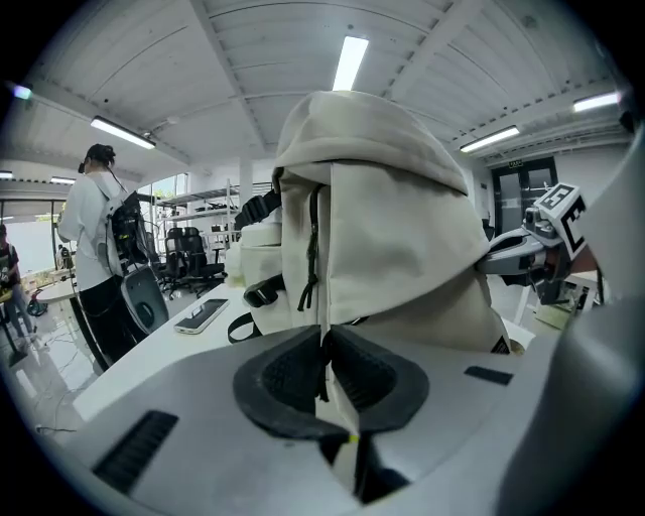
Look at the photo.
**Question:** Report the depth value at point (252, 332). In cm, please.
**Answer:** Close to 24.8 centimetres.

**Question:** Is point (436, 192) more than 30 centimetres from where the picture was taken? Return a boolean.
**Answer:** False

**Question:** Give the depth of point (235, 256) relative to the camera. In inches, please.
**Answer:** Close to 8.1 inches.

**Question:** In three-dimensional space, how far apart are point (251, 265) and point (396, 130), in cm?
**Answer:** The distance is about 23.2 centimetres.

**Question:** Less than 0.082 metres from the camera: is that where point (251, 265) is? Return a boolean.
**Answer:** False

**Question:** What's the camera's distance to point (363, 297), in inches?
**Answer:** Depth: 4.6 inches.

